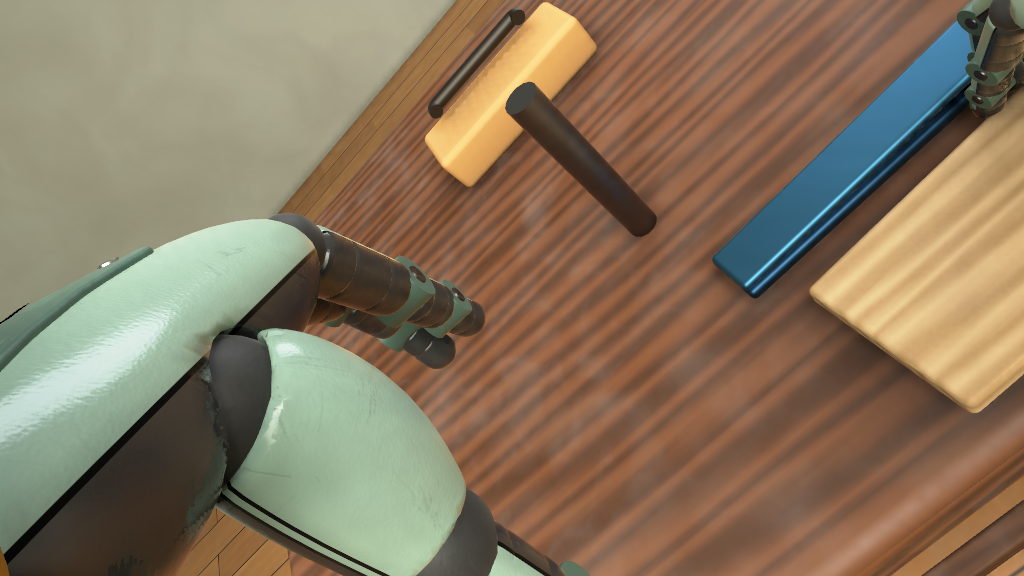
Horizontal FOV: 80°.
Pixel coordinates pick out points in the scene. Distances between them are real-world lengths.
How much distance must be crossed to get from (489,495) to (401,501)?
12.45 inches

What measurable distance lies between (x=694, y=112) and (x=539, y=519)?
0.913 feet

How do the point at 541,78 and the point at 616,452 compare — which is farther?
the point at 541,78

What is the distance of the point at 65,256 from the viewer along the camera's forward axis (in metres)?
2.67

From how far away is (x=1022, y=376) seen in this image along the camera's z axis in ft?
0.78

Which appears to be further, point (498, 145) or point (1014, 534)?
point (1014, 534)

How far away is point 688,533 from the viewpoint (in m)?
0.29

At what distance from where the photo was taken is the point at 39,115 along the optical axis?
2331 millimetres

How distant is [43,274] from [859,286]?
3277 mm

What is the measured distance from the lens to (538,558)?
100mm

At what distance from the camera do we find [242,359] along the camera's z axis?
7.4cm

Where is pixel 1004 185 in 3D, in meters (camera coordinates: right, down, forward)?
(0.198, -0.041, 0.245)

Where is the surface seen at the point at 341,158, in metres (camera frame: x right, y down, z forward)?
(-0.766, -0.582, 2.733)

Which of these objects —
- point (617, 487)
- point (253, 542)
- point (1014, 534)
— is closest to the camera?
point (617, 487)

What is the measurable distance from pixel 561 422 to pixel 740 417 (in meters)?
0.11

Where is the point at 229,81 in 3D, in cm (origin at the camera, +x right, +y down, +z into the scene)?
(-116.9, -85.5, 251.7)

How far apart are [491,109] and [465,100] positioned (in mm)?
42

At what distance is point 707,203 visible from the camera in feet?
1.21

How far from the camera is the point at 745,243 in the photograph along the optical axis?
326 mm

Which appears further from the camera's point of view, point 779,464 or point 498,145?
point 498,145

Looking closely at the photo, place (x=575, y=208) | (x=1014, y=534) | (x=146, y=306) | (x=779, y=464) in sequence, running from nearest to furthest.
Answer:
(x=146, y=306) < (x=779, y=464) < (x=575, y=208) < (x=1014, y=534)

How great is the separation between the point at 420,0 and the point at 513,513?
267.3 cm

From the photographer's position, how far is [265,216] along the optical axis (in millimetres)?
2919
